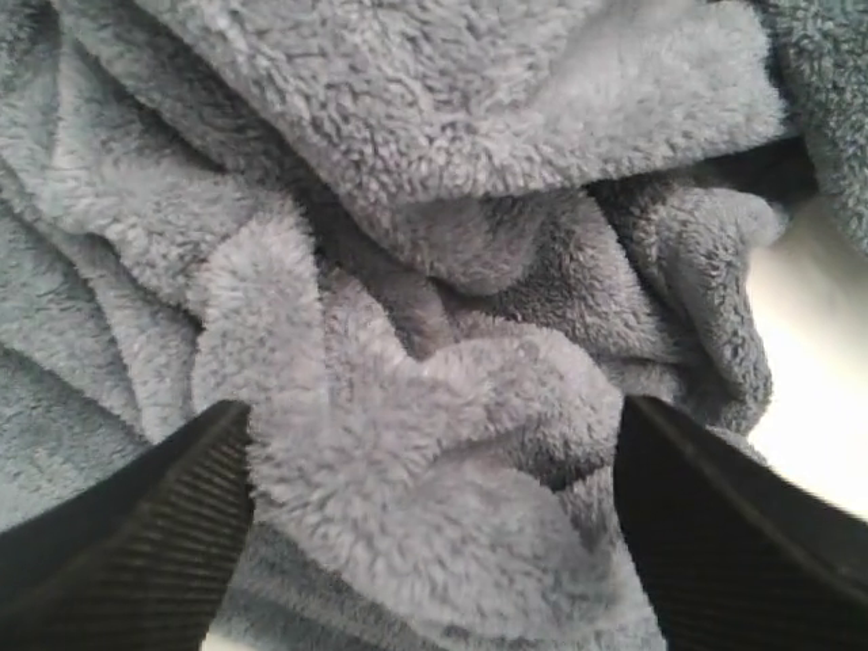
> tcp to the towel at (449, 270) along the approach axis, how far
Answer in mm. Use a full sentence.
Depth-wise, along the approach, the towel at (449, 270) lies in front of the fingers by 48 millimeters.
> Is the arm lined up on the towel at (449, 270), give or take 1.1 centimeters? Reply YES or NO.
NO.
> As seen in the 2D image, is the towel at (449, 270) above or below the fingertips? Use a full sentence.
The towel at (449, 270) appears above the fingertips in the 2D image.
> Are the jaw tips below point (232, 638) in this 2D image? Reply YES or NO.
NO.
